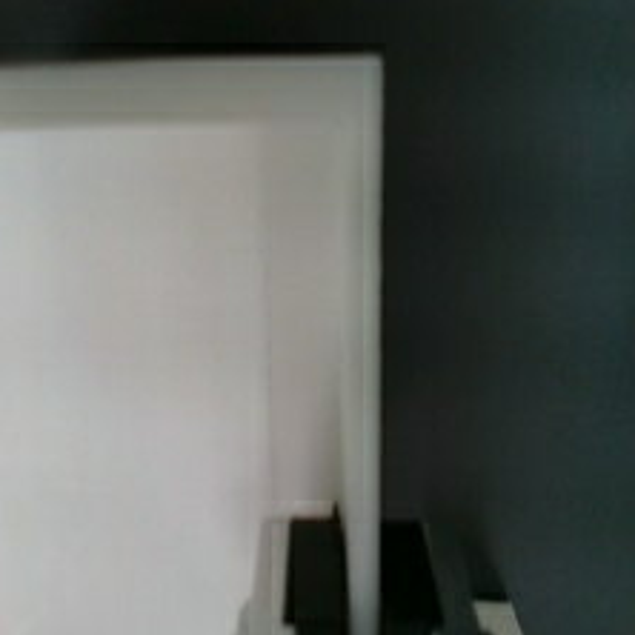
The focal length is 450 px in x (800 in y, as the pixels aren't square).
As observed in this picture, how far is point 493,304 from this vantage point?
18.1cm

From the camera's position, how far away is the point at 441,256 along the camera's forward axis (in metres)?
0.179

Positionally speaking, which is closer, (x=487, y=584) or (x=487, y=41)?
(x=487, y=41)

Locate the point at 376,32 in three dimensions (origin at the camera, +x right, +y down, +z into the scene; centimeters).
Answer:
(2.2, -5.9, 16.7)

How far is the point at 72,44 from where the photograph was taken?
0.170 metres

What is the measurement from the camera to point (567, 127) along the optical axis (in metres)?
0.170

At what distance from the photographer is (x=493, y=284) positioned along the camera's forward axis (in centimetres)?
18.0

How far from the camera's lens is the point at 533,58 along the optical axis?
167 millimetres

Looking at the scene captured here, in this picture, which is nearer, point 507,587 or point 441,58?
point 441,58

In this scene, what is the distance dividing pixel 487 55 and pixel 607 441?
0.104 m

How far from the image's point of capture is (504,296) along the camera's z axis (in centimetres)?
18.1

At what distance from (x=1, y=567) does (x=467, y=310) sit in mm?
173

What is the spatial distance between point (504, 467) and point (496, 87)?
0.088 m

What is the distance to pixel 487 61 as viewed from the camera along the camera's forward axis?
16.8 cm

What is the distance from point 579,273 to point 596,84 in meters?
0.040

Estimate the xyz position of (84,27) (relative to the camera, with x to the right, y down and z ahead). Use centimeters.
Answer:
(-8.7, -6.1, 17.0)

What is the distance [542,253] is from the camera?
17.8 centimetres

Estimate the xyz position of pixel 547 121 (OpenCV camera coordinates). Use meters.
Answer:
(0.087, -0.042, 0.170)

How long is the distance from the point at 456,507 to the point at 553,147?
0.091 m

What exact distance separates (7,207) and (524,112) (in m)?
0.175
